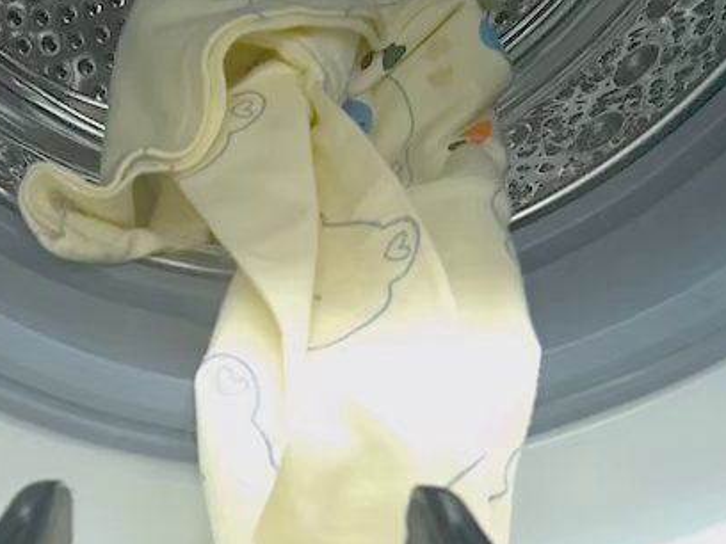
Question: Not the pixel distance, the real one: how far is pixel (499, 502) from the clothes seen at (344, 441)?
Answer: 49 millimetres.

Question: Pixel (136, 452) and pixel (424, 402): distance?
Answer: 82 millimetres.

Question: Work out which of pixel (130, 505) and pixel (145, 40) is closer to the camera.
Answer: Pixel (130, 505).

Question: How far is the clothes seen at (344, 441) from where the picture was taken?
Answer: 228 millimetres.

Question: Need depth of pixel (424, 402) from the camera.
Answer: 231 millimetres.

